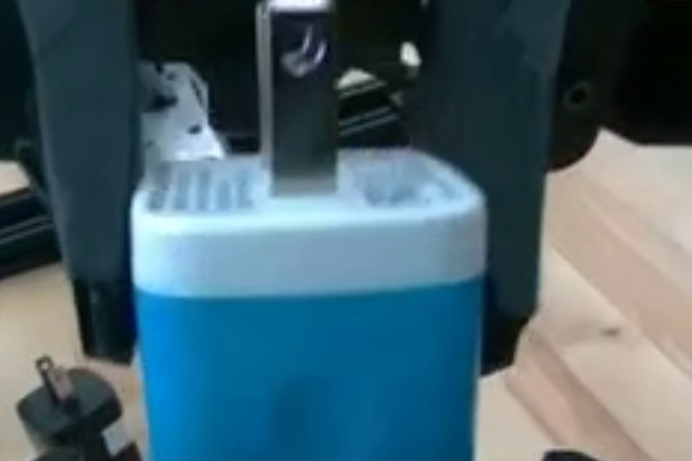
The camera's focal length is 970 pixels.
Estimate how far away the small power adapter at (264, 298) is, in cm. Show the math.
Real span ≈ 3.3 cm
Edges: (135, 298), (482, 298)
Span in pixels = 482 - 135 = 347 px
Depth = focal length * real span / span in pixels = 970 * 3.3 / 347 = 9.2 cm
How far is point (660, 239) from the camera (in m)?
0.420
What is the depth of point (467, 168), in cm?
11.3
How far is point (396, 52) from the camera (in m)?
0.151
